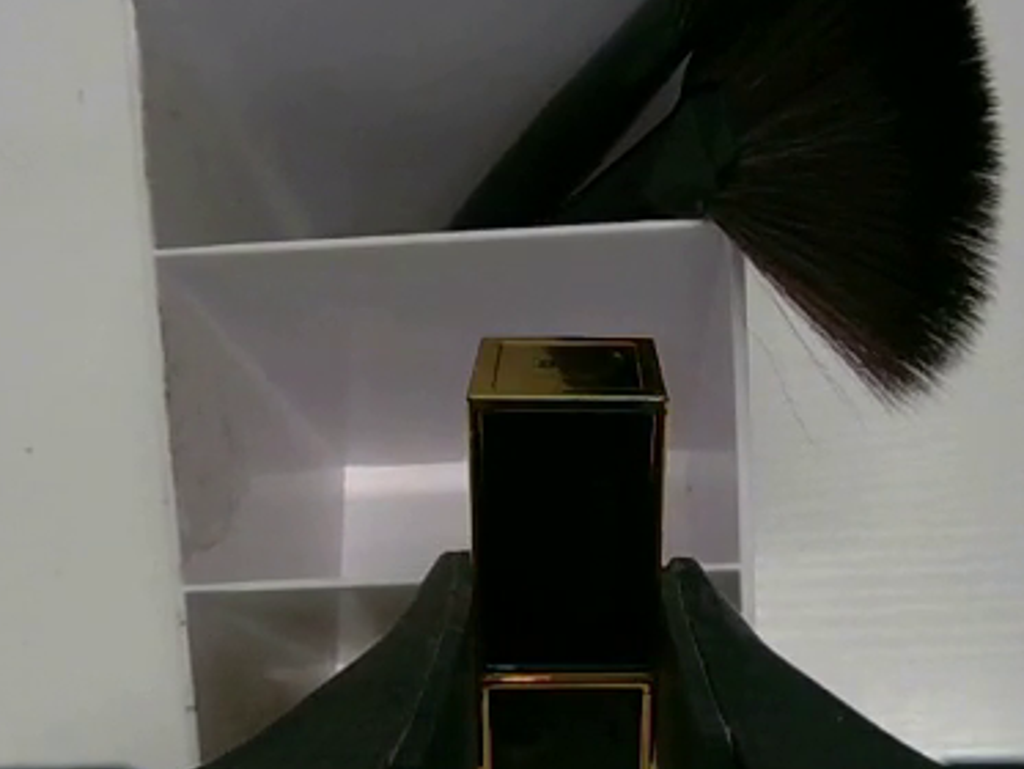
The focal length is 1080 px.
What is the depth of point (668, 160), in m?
0.172
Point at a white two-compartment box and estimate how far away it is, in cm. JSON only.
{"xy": [336, 64], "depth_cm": 19.8}
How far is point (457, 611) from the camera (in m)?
0.121
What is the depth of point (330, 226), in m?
0.247
